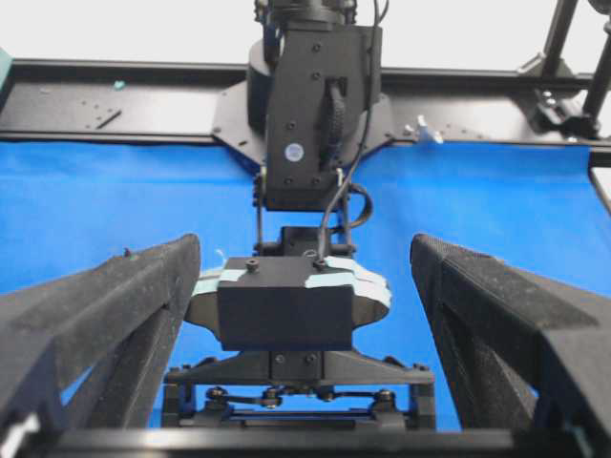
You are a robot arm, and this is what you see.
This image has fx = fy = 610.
[INFO] point (541, 85) distance from viewpoint (centimetres): 78.0
[INFO] est. distance point (449, 237) to point (500, 408) (centimetres): 46.3
[INFO] real distance point (541, 85) to point (227, 72) (centimetres): 40.5
[INFO] point (133, 237) camera depth (centimetres): 56.9
[INFO] point (227, 72) camera depth (centimetres): 78.7
[INFO] depth at point (247, 228) (centimetres): 57.8
